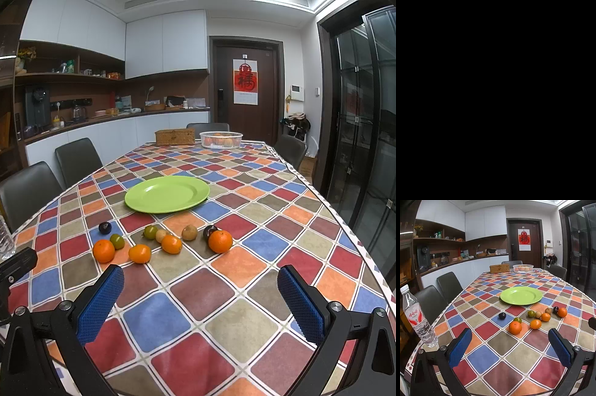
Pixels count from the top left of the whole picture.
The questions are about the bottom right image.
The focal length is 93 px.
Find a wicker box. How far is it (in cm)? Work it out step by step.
Location: (499, 268)
Edges: (489, 269), (509, 267)
Span in the image = √((509 - 489)² + (269 - 267)²) = 20 px
True span ≈ 24.8 cm
Distance = focal length × true span / span in the image = 93 × 24.8 / 20 = 115.3 cm
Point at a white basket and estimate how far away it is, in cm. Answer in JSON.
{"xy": [523, 268], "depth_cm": 100.3}
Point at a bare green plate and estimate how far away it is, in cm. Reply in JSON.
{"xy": [521, 295], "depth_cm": 49.2}
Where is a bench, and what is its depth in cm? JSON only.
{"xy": [495, 352], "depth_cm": 21.9}
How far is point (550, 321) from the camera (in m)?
0.308
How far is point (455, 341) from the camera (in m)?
0.074
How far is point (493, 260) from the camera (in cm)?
198.0
